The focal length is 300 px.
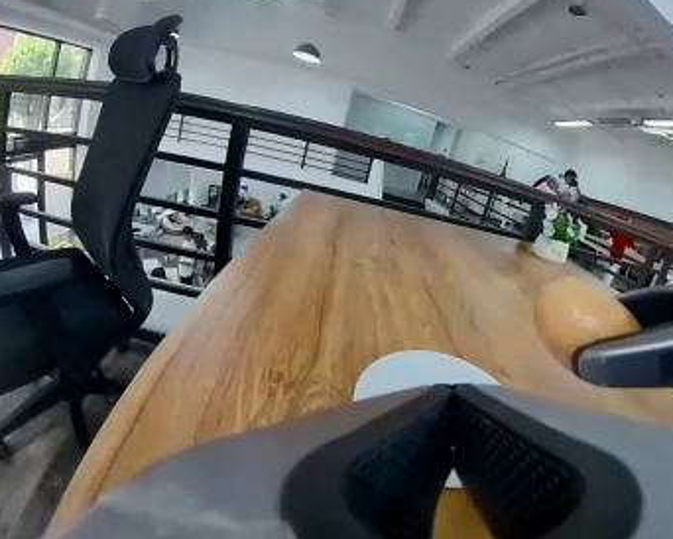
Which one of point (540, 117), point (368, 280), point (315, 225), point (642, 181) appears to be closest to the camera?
point (368, 280)

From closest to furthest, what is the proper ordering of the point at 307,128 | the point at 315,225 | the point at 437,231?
the point at 315,225 → the point at 437,231 → the point at 307,128

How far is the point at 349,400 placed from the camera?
25.3 cm

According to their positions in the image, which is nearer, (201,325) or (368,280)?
(201,325)

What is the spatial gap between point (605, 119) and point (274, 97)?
662.0cm

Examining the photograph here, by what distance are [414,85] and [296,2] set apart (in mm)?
2951

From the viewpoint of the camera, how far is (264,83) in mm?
5555

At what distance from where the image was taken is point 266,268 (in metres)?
0.444

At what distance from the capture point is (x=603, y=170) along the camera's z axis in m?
4.042

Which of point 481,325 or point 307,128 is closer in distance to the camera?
point 481,325

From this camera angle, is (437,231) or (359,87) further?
(359,87)

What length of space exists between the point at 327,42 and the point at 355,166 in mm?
2621

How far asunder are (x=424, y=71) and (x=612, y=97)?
12.639 ft

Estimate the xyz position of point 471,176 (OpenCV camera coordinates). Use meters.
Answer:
(0.499, -0.357, 1.006)

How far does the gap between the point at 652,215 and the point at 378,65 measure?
19.969ft

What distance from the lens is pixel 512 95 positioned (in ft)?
16.120

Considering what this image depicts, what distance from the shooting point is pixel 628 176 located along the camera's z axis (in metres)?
3.523

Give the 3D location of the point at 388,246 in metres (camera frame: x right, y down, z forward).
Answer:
(0.109, -0.048, 0.632)

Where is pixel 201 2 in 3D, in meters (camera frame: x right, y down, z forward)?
(-3.101, -4.975, 4.653)

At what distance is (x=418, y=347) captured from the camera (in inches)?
13.05

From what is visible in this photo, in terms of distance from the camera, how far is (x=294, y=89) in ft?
18.296

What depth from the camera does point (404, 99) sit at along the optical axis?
536.4 centimetres

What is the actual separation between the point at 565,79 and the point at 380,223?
5.786 metres
